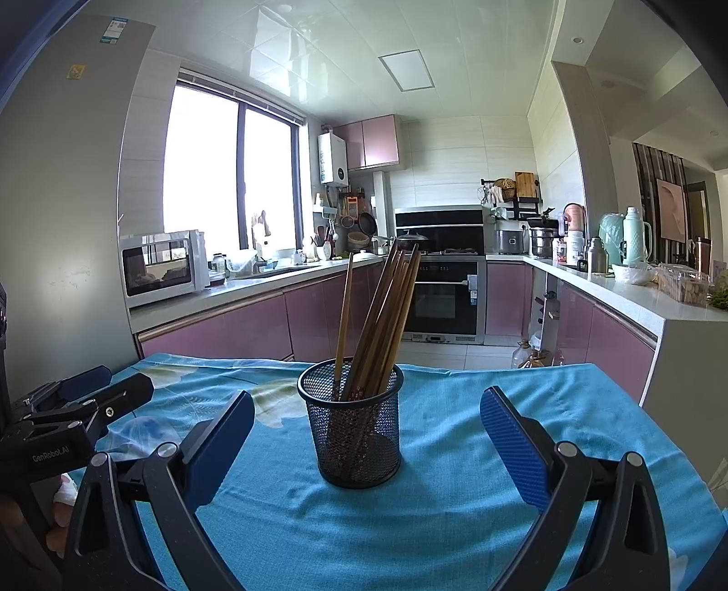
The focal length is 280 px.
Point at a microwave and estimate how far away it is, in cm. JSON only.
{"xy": [160, 265], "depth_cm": 82.7}
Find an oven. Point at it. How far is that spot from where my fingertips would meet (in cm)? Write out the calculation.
Where the fingertips would meet: at (367, 391), depth ≈ 12.9 cm
Oven: at (448, 300), depth ≈ 237.1 cm
Forward = object depth - fingertip depth = 237.1 - 12.9 = 224.2 cm
Right of the fingertips ≈ 72.8 cm
Down from the fingertips ≈ -16.1 cm
Straight-line distance = √(forward² + right² + down²) = √(224.2² + 72.8² + (-16.1)²) = 236.3 cm
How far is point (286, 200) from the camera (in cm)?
233.3
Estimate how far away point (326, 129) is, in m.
2.432
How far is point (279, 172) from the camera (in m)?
2.188
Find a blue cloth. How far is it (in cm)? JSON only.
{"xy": [451, 518], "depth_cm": 17.1}
